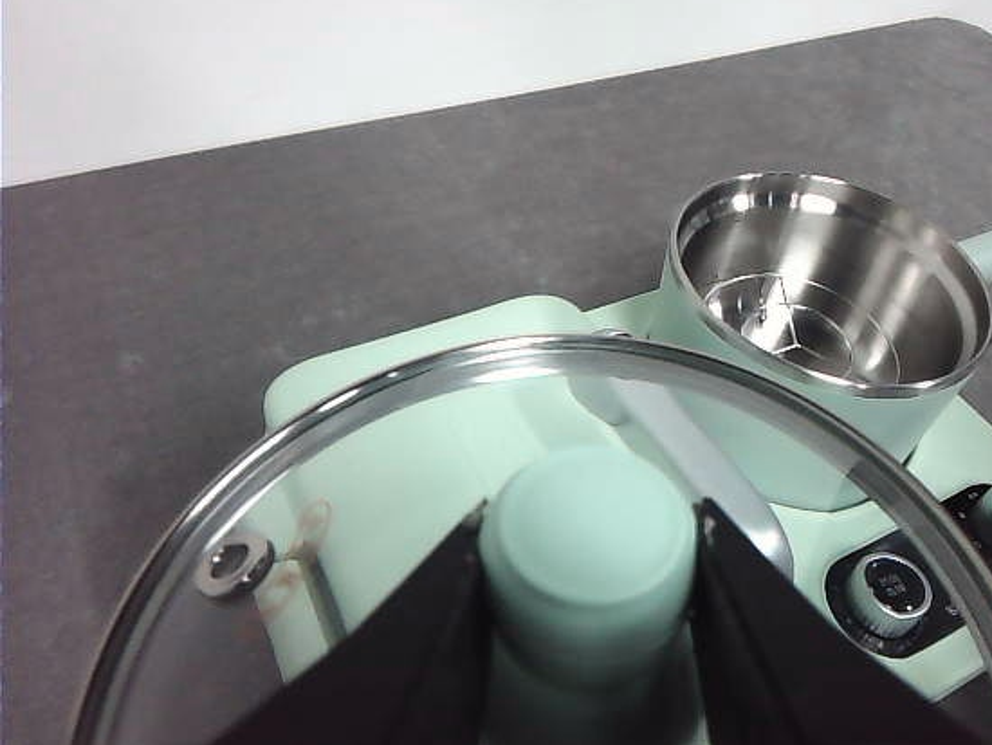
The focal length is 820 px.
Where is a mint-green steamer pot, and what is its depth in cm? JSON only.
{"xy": [803, 280], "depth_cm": 47.2}
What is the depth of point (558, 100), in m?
0.744
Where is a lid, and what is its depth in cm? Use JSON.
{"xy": [632, 542], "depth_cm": 10.7}
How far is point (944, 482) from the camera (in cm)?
42.3
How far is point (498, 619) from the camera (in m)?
0.109
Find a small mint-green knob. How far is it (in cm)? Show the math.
Location: (587, 534)
Edges: (587, 446), (587, 684)
Apparent span = 684 - 446 = 238 px
True span ≈ 3.2 cm
Distance = focal length * true span / apparent span = 820 * 3.2 / 238 = 11.0 cm
